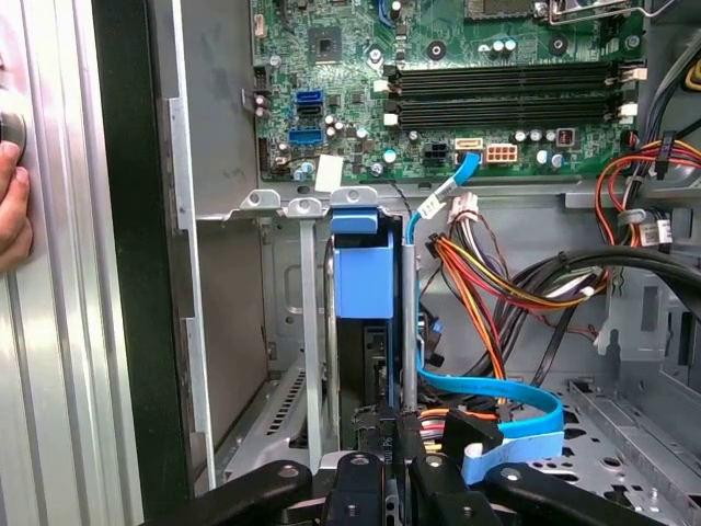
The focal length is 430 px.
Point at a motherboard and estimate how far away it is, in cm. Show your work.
Position in the image: (400, 87)
Opposite edges: (254, 91), (636, 91)
Size in the image = 636 - 254 = 382 px
True size: about 23.4 cm
Depth = focal length * true size / size in the image = 430 * 23.4 / 382 = 26.3 cm
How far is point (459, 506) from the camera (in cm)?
8.7
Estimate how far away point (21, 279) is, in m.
0.347
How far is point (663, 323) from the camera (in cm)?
24.6
